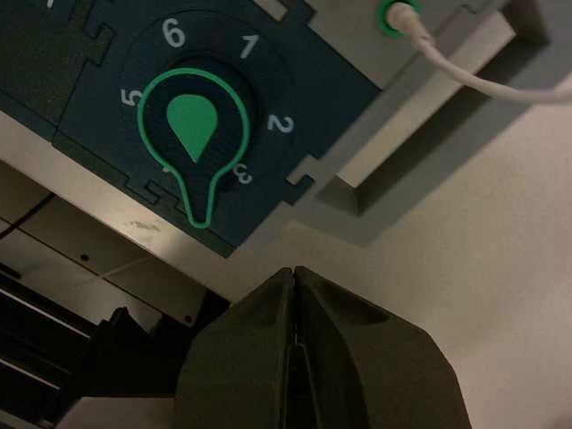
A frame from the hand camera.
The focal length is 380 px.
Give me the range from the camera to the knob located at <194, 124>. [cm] 13.6
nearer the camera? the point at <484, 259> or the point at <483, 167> point at <483, 167>
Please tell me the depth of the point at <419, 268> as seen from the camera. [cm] 29.8
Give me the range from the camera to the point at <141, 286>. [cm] 46.4
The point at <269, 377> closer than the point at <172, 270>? yes
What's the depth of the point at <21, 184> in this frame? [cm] 43.1
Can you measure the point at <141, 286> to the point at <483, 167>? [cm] 39.2
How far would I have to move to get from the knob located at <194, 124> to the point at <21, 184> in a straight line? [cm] 40.4
